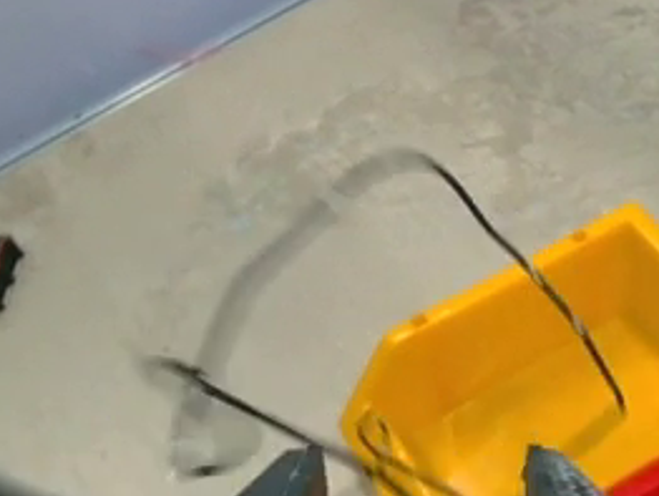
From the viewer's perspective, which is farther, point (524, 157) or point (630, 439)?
point (524, 157)

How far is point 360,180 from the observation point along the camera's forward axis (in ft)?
2.080

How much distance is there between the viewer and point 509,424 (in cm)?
50.0

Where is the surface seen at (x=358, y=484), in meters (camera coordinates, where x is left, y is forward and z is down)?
(-0.015, 0.502, 0.121)

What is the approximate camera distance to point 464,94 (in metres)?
0.663

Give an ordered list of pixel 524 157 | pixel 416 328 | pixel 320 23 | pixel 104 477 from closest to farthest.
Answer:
pixel 416 328
pixel 104 477
pixel 524 157
pixel 320 23

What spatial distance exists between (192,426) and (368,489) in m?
0.109

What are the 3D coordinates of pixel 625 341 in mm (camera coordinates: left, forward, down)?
(-158, 515, 49)

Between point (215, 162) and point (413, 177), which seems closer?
point (413, 177)

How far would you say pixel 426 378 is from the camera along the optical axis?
480 mm

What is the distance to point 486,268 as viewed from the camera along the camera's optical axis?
22.40 inches

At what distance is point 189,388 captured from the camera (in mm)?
564

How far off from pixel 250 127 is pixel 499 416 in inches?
11.24

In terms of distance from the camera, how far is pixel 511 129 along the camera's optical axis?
2.076ft

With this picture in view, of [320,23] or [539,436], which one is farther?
[320,23]

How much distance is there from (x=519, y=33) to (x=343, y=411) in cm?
32.9

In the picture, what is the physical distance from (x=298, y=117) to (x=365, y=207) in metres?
0.101

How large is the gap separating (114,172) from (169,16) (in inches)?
6.18

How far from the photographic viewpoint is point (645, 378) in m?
0.498

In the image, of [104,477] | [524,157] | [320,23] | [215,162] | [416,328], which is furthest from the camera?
[320,23]

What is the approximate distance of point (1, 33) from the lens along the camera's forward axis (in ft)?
2.383

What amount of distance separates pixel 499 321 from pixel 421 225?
135 mm

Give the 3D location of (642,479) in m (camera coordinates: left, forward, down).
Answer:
(-0.128, 0.388, 0.094)
